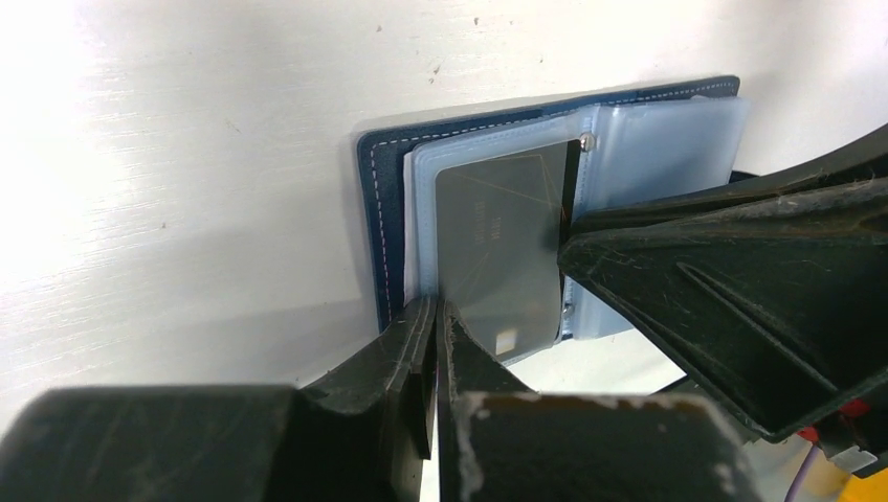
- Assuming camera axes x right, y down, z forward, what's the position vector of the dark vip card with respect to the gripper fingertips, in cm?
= (2.2, -3.2, -0.2)
